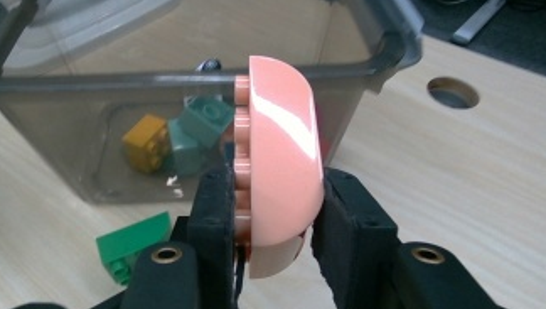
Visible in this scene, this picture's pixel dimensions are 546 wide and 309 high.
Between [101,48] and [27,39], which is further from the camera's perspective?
[101,48]

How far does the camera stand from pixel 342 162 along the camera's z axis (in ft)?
1.024

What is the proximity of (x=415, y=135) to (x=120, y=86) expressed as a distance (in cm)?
26.4

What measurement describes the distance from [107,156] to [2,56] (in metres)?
0.085

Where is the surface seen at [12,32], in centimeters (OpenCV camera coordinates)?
(-16.7, -7.8, 22.5)

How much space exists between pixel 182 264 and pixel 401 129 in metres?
0.312

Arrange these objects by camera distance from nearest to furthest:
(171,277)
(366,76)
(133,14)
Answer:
(171,277) → (366,76) → (133,14)

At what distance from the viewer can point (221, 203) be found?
0.261 ft

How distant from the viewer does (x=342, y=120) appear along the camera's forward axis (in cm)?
22.0

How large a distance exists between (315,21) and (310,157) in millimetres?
240

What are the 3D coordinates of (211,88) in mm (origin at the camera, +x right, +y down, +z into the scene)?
(-29, -31, 171)

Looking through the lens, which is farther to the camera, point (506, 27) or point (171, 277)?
point (506, 27)

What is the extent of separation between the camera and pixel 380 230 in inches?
2.86

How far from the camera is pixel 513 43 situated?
1666 mm

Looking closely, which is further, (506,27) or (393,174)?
(506,27)

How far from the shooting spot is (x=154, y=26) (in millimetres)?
308

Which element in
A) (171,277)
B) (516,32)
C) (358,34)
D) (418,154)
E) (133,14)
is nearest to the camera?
(171,277)

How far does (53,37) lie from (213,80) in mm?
181

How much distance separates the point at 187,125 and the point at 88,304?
13.3 centimetres

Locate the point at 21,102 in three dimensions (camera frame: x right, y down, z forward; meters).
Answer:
(-0.118, -0.025, 0.163)

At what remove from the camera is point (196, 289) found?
0.192 feet

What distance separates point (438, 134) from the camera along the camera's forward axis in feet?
1.123

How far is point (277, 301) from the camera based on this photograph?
232mm
